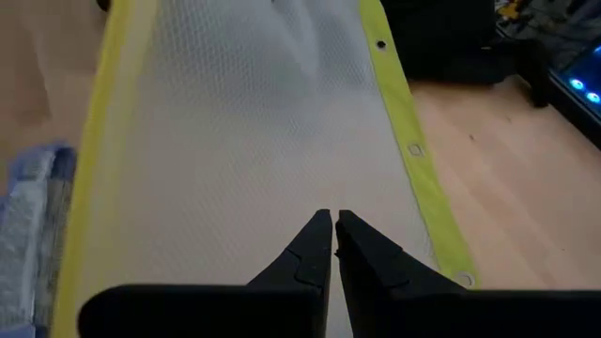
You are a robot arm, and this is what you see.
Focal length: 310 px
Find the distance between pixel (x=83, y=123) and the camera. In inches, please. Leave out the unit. 9.3
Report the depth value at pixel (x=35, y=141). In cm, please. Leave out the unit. 22.1
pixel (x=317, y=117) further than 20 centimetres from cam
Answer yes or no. yes
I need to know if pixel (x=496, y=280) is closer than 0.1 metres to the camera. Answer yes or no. no
